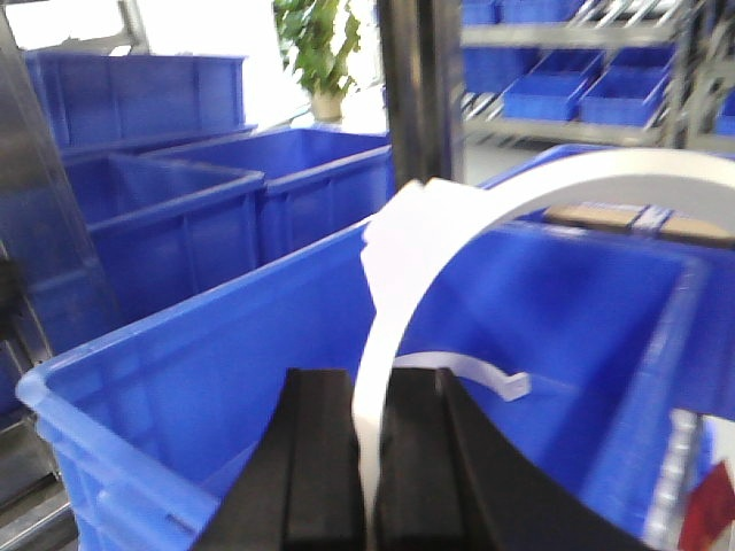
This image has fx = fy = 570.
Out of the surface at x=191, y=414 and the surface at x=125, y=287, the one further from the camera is the surface at x=125, y=287.
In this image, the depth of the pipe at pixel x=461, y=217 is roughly 12.7 centimetres.
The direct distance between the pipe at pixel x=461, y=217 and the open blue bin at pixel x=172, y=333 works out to 35.5 centimetres.
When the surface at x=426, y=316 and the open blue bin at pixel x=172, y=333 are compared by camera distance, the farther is the surface at x=426, y=316.
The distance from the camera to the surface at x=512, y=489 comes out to 7.7 centimetres.
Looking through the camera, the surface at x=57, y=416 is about 32.0 centimetres away.
